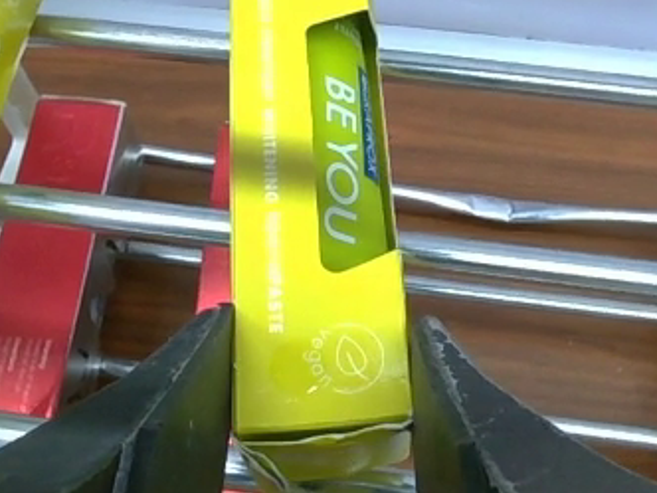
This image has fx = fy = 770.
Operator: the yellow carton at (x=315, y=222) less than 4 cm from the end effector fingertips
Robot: Yes
